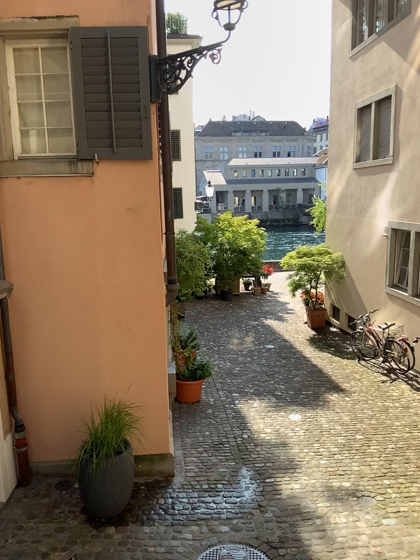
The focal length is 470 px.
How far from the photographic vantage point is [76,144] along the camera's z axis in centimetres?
470

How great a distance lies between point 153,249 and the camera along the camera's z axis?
4.87m

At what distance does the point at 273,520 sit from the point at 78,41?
499 cm

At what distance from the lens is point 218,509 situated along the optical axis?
4.70 metres

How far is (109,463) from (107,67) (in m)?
3.80

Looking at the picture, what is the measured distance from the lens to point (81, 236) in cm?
486

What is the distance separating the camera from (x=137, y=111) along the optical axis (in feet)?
15.1

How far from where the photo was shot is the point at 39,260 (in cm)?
489

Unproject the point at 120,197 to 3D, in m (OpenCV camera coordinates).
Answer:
(-0.93, -0.84, 4.80)

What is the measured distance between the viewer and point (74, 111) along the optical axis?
4.63 metres

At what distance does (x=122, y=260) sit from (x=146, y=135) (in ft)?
4.25

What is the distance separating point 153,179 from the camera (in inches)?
187

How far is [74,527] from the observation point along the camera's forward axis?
4.48 m

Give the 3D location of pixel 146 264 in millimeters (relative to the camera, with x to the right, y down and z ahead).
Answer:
(-678, -144, 4910)

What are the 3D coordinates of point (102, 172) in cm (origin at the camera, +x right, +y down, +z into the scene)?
(-111, -108, 477)
